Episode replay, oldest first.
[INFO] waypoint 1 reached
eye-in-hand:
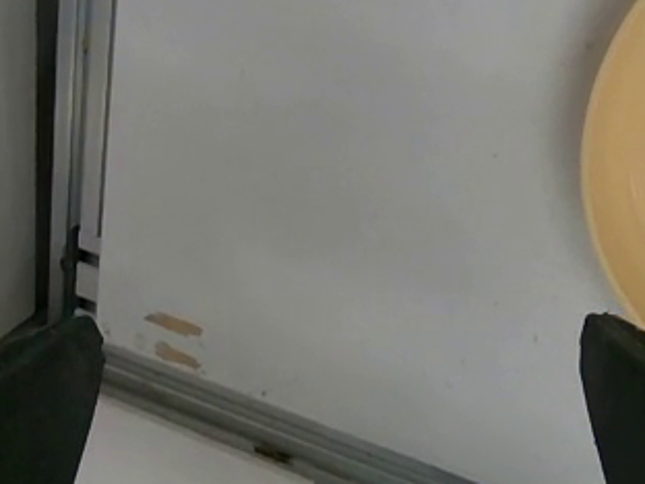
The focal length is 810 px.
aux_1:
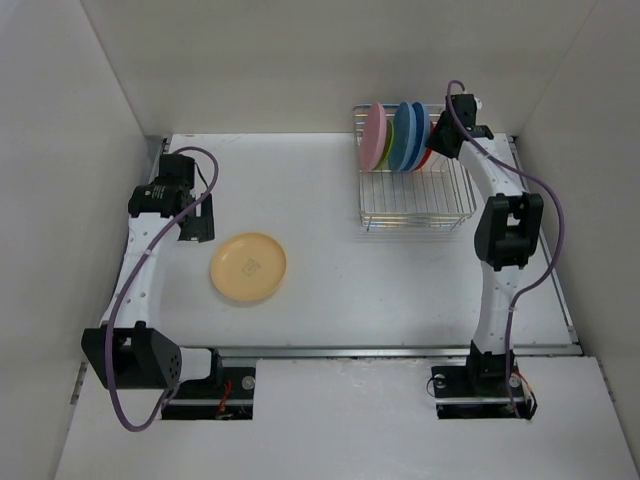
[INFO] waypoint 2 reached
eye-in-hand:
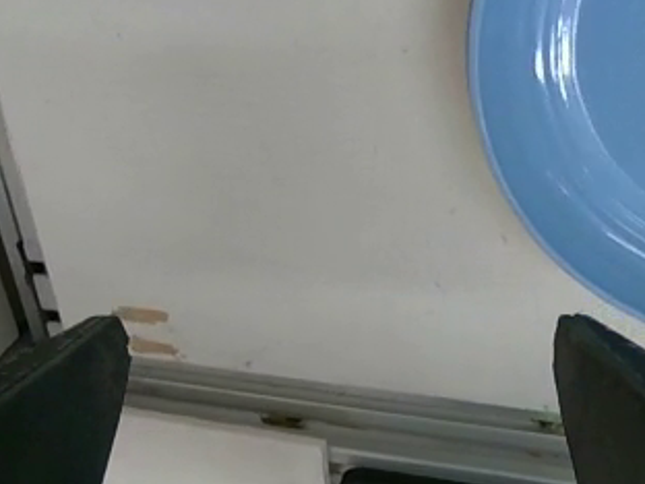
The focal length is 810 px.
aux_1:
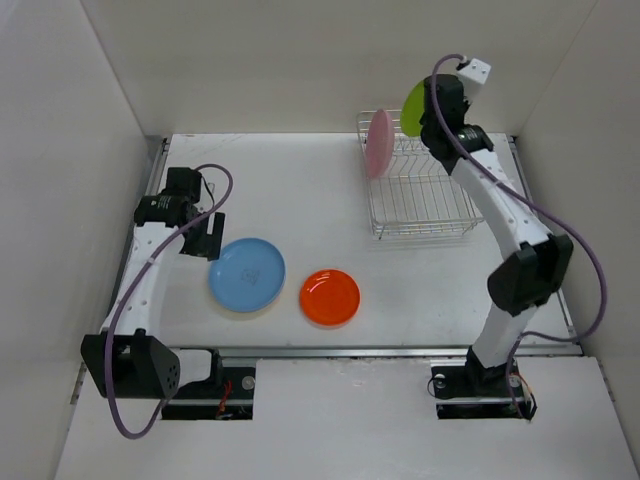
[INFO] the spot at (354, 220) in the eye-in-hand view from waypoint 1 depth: 35.4 cm.
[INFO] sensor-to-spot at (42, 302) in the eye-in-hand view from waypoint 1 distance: 49.2 cm.
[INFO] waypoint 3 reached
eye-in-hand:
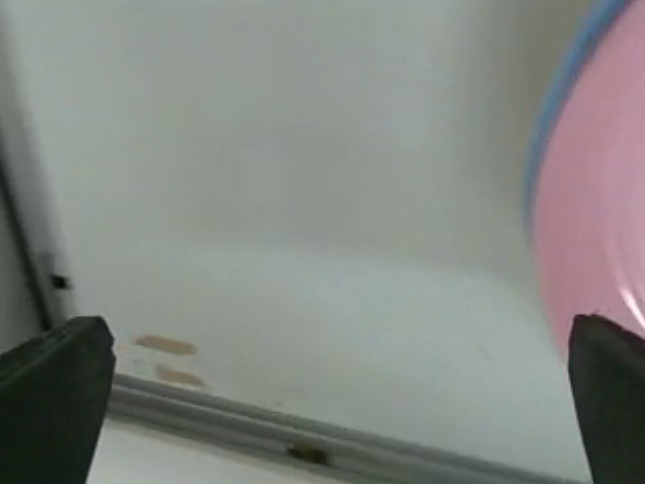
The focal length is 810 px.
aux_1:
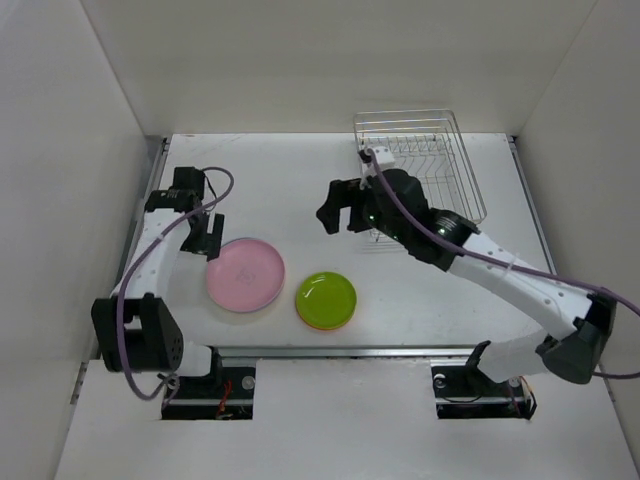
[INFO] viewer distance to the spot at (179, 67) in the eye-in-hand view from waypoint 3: 28.7 cm.
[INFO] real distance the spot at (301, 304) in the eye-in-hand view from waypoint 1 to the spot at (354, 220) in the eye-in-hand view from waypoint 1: 5.3 cm.
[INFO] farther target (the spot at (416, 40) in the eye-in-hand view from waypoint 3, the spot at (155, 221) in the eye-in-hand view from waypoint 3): The spot at (155, 221) in the eye-in-hand view from waypoint 3.
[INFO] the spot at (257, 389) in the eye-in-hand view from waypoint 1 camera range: 40.8 cm.
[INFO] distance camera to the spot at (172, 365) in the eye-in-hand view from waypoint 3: 37.7 cm.
